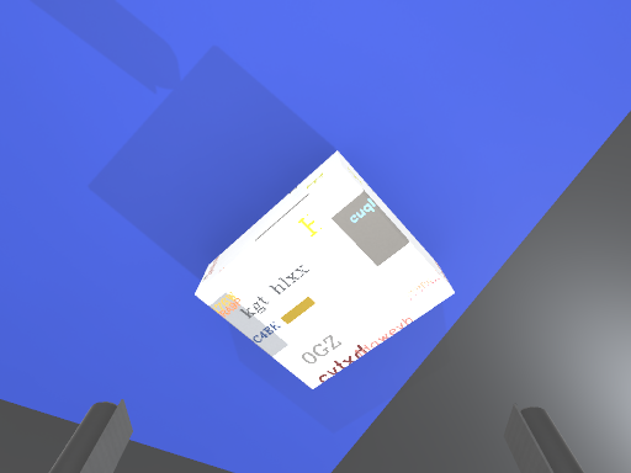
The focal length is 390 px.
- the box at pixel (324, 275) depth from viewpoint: 0.134 meters
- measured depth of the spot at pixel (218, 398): 0.190 meters
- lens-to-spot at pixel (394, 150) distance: 0.139 meters
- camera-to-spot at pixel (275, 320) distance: 0.142 meters
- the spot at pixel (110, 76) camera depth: 0.128 meters
